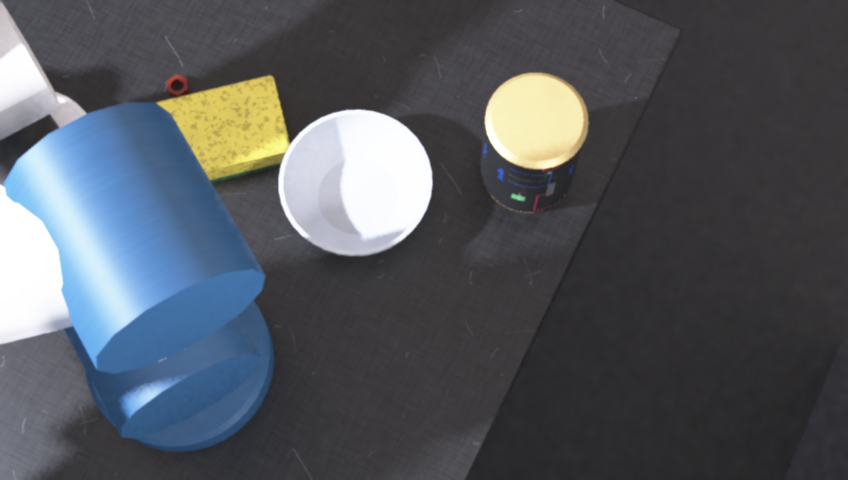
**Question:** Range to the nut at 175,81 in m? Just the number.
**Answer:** 1.095

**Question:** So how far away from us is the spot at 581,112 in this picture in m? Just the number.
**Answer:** 0.972

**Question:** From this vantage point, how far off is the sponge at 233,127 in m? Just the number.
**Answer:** 1.055

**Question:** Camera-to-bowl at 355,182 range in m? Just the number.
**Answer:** 1.070

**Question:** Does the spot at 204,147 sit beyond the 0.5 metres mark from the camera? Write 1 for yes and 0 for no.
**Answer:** 1

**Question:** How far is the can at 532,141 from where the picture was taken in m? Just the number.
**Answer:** 0.966

